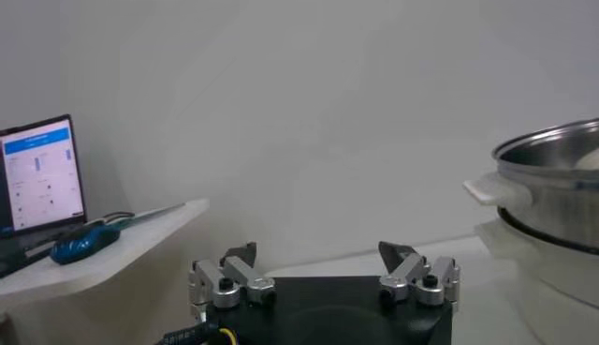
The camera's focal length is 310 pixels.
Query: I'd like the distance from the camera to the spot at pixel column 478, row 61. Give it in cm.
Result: The depth is 58.4 centimetres.
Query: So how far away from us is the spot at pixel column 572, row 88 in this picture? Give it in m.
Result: 0.567 metres, roughly.
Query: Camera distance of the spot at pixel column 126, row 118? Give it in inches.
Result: 27.9 inches, roughly.
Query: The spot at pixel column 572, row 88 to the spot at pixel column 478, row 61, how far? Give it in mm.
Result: Roughly 175 millimetres in a straight line.
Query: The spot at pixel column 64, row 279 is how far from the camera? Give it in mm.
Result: It's roughly 325 millimetres from the lens.
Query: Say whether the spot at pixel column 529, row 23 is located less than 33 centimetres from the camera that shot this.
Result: no
